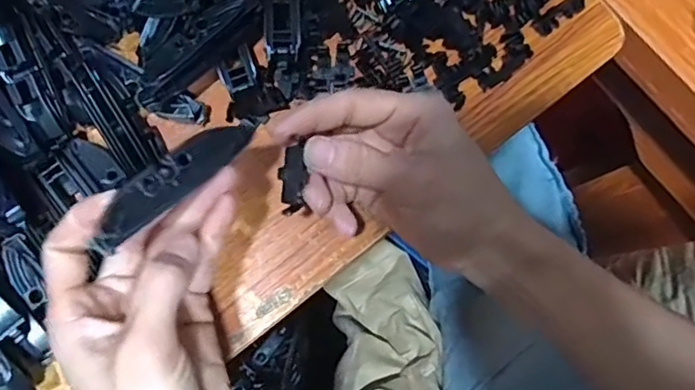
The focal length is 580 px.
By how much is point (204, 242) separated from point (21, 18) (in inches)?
6.19

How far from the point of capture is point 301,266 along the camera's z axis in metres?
0.308

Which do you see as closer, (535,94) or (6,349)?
(6,349)

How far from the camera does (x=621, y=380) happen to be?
313 millimetres

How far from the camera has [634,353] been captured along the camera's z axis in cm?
30.3

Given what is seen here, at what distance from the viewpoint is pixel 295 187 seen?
26.2 centimetres

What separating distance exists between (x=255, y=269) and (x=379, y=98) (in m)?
0.113

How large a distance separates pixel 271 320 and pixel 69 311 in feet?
0.365

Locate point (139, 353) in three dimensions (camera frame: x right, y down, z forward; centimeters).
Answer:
(-7.3, 5.6, 19.7)

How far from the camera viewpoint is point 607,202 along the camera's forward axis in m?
0.564

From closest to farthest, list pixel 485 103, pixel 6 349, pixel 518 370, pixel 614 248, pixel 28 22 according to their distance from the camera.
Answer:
1. pixel 6 349
2. pixel 28 22
3. pixel 485 103
4. pixel 518 370
5. pixel 614 248

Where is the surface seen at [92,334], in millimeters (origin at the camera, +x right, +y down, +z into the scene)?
(-99, 54, 215)

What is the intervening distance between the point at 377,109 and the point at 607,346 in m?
0.168

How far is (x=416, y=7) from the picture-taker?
1.097ft

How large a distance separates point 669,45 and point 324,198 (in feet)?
0.785

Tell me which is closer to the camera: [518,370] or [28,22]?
[28,22]

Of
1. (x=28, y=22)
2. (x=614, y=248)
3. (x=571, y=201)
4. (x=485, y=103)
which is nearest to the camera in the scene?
(x=28, y=22)

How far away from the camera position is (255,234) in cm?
31.1

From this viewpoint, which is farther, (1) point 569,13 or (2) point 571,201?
(2) point 571,201

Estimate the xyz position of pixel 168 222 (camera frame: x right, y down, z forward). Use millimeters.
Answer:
(-81, 12, 251)

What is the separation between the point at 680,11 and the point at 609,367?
218 millimetres

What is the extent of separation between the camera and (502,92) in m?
0.339

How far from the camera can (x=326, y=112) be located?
260 millimetres
